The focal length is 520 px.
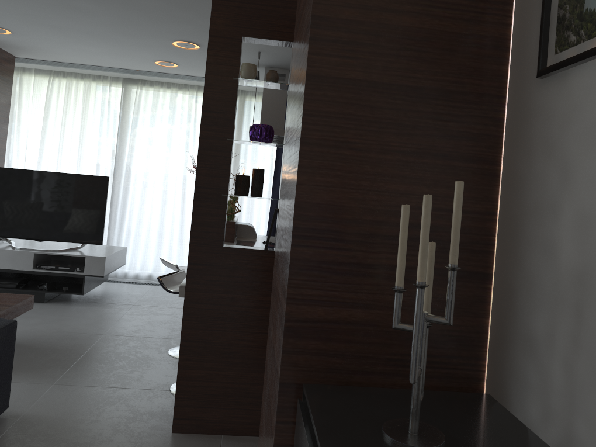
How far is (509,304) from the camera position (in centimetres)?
104

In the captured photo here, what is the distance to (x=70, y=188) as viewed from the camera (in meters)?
5.23

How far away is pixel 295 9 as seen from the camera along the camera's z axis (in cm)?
268

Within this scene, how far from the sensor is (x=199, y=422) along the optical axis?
110 inches

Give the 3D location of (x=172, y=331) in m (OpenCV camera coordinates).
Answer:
(-1.10, 0.93, 4.60)

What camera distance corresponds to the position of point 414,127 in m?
1.07

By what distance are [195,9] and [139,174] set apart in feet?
11.1

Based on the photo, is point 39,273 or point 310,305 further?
point 39,273

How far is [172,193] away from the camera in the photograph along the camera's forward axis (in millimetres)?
6654

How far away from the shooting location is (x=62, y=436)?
264 centimetres

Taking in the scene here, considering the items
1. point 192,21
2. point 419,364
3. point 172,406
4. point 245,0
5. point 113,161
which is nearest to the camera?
point 419,364

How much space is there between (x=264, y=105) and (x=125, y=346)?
8.58 feet

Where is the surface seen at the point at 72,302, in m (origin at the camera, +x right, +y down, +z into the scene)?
(-2.26, 0.79, 5.25)

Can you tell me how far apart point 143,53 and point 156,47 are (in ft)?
1.21

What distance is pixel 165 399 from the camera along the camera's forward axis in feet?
10.4

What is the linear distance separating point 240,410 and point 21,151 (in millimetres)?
5208

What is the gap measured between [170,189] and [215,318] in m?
4.19

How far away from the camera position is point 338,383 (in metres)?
1.09

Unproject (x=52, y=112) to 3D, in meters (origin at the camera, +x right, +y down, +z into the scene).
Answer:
(-3.13, -1.42, 6.49)

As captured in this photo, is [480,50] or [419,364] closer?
[419,364]

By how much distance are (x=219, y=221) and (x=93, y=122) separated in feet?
14.9

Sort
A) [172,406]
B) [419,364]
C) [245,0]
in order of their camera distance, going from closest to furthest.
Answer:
[419,364] → [245,0] → [172,406]

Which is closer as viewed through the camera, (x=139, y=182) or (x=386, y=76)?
(x=386, y=76)
